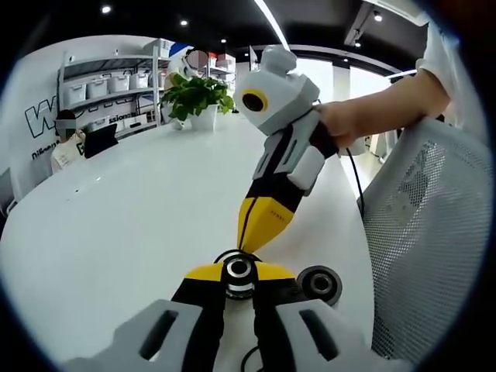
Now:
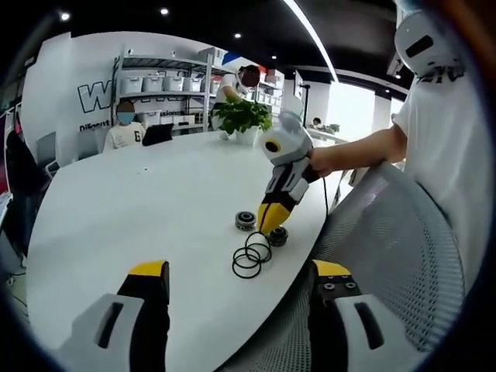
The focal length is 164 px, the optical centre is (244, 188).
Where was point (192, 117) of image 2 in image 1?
[144, 116]
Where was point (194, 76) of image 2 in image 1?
[140, 72]
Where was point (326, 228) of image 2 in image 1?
[367, 232]
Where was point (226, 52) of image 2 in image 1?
[173, 43]
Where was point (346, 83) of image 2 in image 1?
[302, 57]
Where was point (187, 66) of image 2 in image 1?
[133, 63]
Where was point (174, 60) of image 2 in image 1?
[118, 58]
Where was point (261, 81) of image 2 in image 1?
[212, 67]
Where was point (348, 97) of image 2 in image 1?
[304, 71]
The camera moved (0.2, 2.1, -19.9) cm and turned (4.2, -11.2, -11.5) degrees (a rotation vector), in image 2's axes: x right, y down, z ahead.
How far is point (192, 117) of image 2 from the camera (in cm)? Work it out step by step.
Same point in image 1: (144, 116)
Lens distortion: too large to triangulate
Depth by eye ≈ 260.1 cm
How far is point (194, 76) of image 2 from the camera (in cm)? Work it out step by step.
Same point in image 1: (140, 72)
Lens distortion: too large to triangulate
Depth by eye ≈ 254.9 cm
